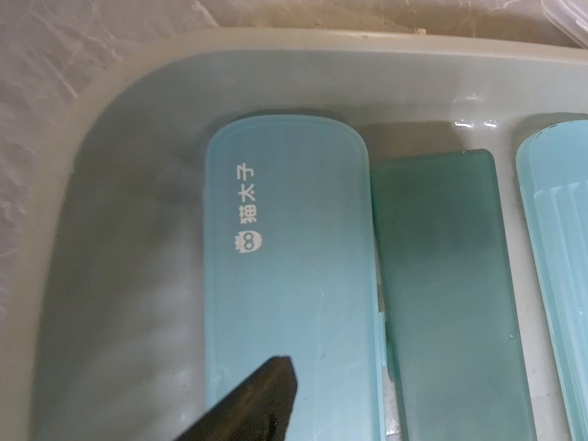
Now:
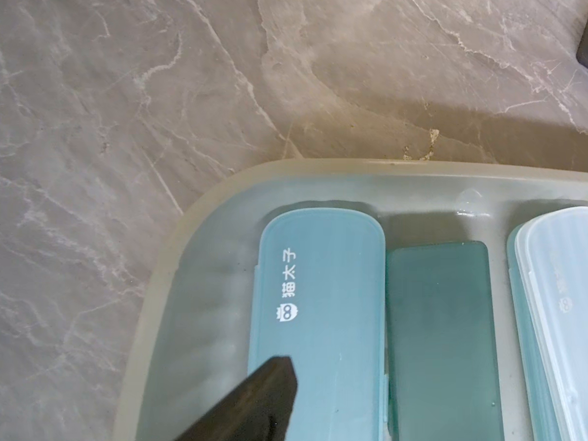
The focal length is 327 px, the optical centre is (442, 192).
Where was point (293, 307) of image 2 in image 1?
[256, 235]
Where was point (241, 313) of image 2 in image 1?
[197, 253]
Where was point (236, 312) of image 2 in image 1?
[190, 252]
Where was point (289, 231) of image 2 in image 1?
[243, 144]
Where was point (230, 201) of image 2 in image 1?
[144, 85]
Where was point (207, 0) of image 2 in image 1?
out of view
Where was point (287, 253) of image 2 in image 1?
[242, 169]
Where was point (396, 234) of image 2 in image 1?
[381, 146]
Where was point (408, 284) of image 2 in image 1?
[400, 204]
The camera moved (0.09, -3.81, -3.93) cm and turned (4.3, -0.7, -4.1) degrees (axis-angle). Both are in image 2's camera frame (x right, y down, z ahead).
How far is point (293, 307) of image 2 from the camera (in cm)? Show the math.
Same point in image 1: (256, 235)
Lens distortion: small, but non-square pixels can throw off triangulation
Estimated depth ≈ 18.8 cm
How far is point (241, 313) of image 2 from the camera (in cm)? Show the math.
Same point in image 1: (197, 253)
Lens distortion: small, but non-square pixels can throw off triangulation
Estimated depth ≈ 20.2 cm
